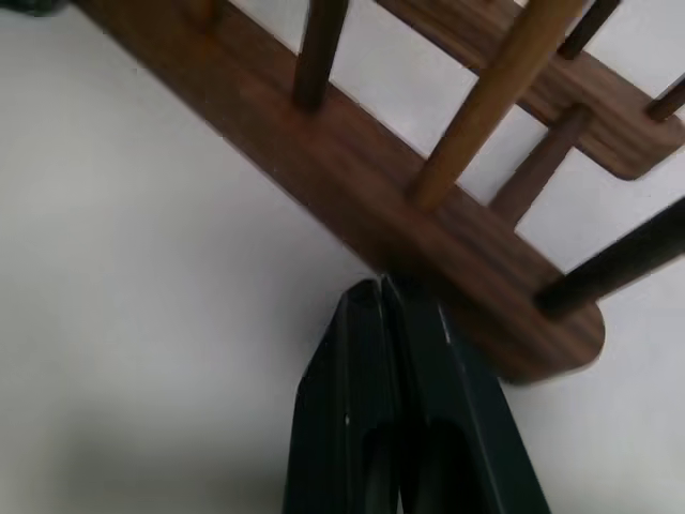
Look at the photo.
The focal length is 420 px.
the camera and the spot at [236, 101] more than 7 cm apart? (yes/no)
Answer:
Yes.
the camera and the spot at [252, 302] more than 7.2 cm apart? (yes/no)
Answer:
Yes.
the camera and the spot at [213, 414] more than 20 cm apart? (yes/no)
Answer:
No.
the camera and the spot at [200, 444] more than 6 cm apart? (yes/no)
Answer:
Yes.
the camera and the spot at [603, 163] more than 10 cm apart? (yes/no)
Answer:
Yes.
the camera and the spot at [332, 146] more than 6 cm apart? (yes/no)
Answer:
Yes.
